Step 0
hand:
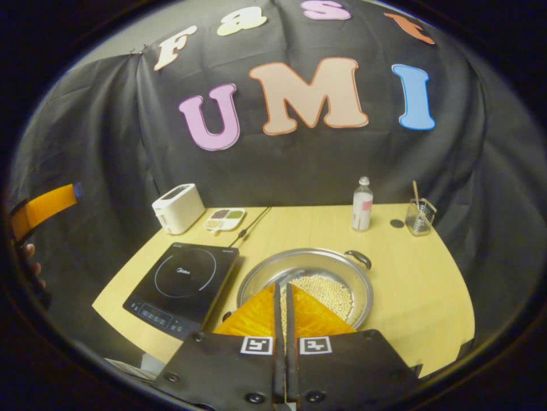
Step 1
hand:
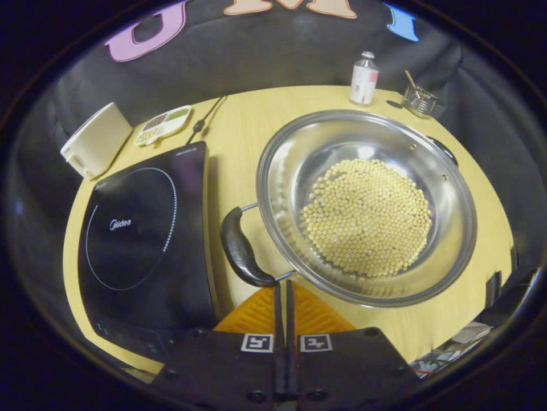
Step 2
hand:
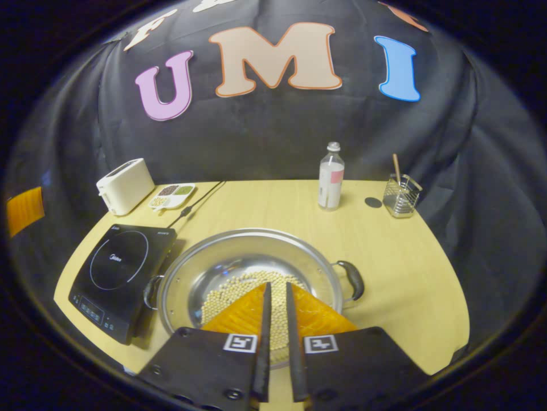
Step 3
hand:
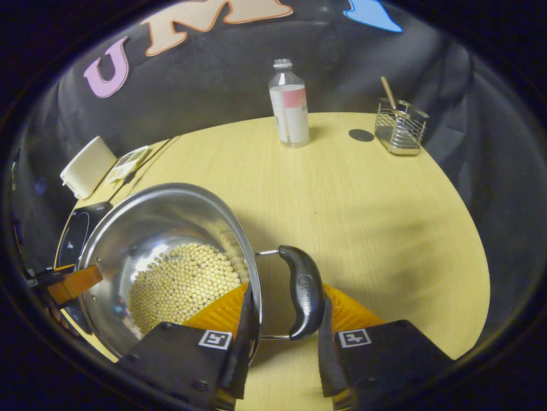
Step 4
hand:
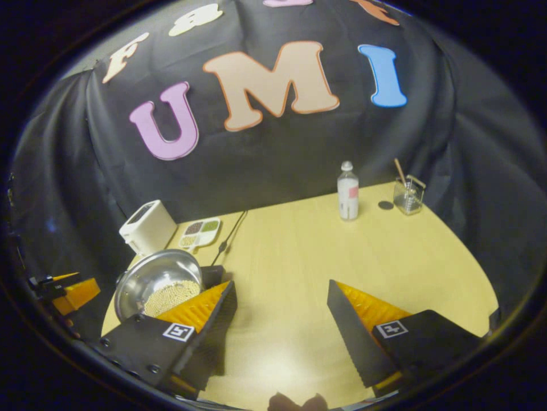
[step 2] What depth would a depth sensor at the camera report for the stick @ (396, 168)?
Approximately 431 mm.
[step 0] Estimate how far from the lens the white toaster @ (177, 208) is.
Close to 647 mm.
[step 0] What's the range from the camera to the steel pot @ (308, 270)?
425 mm from the camera.
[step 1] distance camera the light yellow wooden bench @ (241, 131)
It's about 338 mm away.
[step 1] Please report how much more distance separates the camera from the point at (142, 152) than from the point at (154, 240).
Approximately 169 mm.
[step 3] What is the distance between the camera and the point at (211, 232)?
Estimated at 194 mm.
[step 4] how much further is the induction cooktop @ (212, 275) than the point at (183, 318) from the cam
The gap is 316 mm.
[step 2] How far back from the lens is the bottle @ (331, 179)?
423 mm or so.
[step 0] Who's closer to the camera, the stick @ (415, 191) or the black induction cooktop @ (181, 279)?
The nearer one is the black induction cooktop.
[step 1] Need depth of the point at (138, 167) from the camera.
I'd estimate 235 mm.
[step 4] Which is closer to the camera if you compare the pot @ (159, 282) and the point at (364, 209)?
The pot @ (159, 282) is in front.
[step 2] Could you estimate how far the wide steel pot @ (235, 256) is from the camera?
Around 329 mm.
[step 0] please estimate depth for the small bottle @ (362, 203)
Its depth is about 503 mm.
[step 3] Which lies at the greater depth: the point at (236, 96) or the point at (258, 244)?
The point at (236, 96), I'd say.
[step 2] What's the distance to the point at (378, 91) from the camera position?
About 376 mm from the camera.
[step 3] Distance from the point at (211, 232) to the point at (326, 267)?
136 mm or so.
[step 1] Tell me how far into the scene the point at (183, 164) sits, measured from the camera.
About 227 mm from the camera.
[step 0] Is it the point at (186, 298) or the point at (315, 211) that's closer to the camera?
The point at (186, 298) is closest.
